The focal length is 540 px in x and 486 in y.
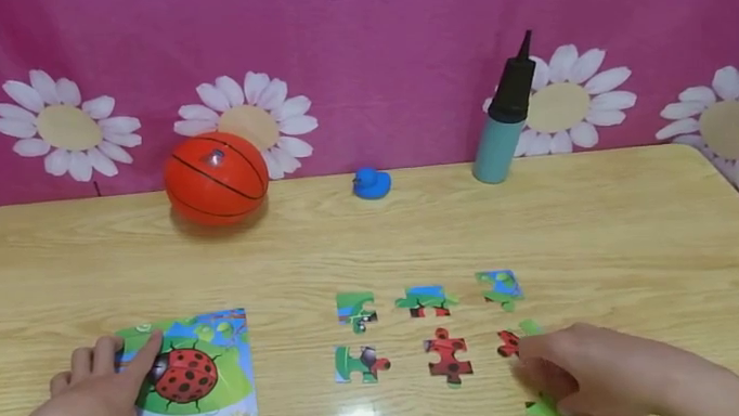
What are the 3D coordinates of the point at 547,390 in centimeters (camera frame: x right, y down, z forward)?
(16.1, 18.7, 54.7)

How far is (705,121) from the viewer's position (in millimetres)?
784

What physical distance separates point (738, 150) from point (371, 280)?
0.486 metres

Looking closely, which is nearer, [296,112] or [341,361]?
[341,361]

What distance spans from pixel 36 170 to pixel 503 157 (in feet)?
2.015

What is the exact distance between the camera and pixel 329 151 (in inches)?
29.14

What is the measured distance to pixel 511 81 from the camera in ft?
2.110

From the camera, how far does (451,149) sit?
780mm

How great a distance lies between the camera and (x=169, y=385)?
1.769 ft

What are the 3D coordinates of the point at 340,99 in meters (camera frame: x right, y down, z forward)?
(-0.037, -0.152, 0.684)

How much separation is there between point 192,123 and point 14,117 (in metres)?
0.217

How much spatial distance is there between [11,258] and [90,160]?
171mm

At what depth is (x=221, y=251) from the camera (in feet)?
2.168

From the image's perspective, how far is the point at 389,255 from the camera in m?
0.675

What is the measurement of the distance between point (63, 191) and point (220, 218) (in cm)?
24.8

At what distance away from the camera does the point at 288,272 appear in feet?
2.124

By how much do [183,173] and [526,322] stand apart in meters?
0.421

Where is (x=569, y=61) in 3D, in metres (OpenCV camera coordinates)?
(0.236, -0.197, 0.698)

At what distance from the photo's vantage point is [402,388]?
1.809 feet

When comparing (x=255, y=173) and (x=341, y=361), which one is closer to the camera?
(x=341, y=361)
